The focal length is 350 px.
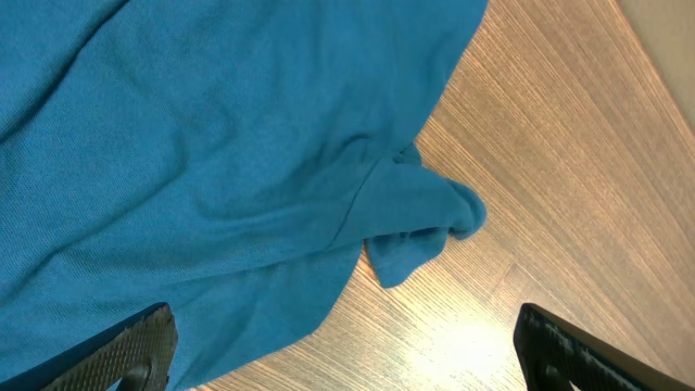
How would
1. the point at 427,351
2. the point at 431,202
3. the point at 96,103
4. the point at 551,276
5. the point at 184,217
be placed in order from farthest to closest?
the point at 551,276, the point at 427,351, the point at 431,202, the point at 184,217, the point at 96,103

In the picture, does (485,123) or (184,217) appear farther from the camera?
(485,123)

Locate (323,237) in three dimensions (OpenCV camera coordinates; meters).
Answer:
(-0.015, 0.025, 0.216)

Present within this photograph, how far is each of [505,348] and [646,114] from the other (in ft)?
1.00

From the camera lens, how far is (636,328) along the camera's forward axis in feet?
1.30

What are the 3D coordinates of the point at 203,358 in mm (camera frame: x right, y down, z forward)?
(-91, 103, 221)

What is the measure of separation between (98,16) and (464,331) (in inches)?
13.15

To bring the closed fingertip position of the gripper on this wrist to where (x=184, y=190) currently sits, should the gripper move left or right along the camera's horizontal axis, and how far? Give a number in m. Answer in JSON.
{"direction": "left", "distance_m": 0.096}

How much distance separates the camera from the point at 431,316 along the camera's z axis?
29.4 cm

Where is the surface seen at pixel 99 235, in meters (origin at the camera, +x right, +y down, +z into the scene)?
(-0.136, 0.021, 0.191)

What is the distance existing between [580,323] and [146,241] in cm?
40.4

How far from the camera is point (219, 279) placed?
0.723ft

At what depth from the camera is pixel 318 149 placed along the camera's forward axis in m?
0.24

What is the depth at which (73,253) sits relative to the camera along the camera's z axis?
0.18 meters

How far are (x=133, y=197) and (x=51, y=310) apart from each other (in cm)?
7.0

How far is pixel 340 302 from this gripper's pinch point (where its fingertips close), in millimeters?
174

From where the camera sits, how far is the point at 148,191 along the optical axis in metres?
0.20

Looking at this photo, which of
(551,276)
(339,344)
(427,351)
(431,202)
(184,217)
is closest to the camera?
(184,217)

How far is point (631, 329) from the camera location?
0.39 m

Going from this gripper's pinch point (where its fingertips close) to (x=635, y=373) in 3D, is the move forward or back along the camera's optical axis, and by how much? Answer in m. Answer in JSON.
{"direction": "back", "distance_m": 0.036}

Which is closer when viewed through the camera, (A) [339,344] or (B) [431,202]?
(B) [431,202]

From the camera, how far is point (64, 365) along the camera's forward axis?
6.2 centimetres

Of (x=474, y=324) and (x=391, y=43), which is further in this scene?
(x=474, y=324)

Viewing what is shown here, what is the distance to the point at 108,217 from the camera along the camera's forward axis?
0.19 metres

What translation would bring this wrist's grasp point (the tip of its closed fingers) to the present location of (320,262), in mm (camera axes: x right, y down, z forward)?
(-18, 11, 145)

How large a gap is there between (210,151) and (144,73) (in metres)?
0.05

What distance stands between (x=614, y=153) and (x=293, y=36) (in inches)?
13.99
